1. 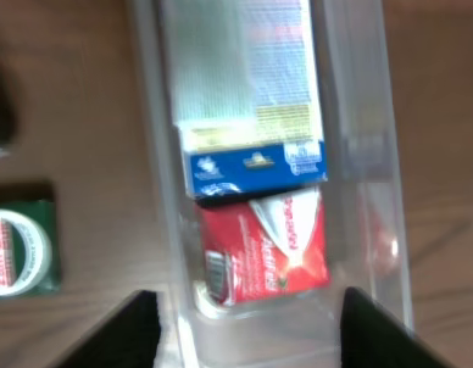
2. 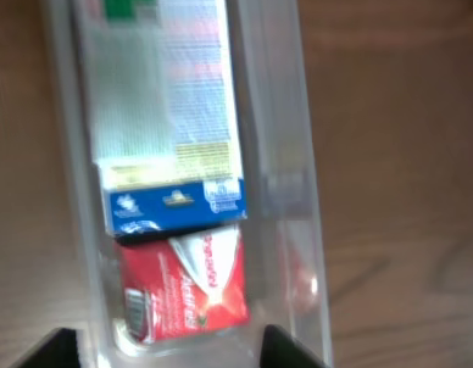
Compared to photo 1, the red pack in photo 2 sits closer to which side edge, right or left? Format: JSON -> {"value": "left"}
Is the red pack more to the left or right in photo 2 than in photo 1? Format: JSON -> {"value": "left"}
